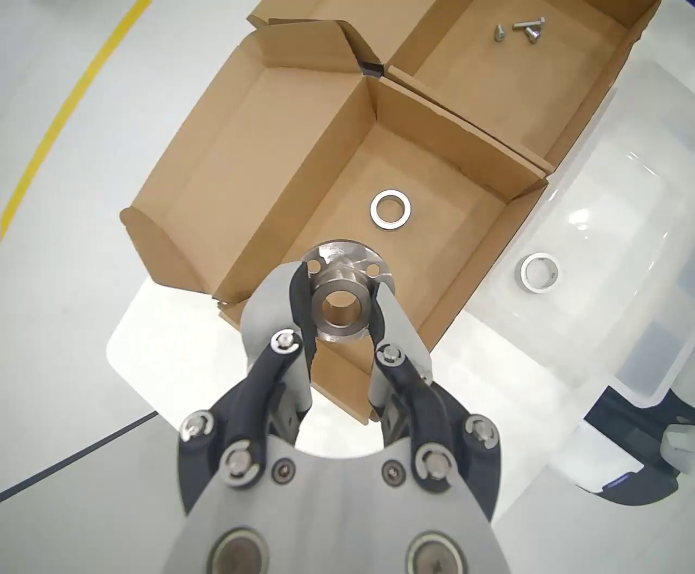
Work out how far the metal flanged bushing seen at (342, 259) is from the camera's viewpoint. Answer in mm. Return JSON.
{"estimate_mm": 124}
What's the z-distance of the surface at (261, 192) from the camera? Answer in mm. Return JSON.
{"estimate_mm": 309}
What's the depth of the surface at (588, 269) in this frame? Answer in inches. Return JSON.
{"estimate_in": 12.1}
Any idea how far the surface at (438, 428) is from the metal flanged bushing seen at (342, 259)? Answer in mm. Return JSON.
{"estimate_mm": 80}
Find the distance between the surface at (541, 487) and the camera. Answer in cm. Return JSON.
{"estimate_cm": 92.7}
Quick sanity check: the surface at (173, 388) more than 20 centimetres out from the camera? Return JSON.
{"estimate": true}
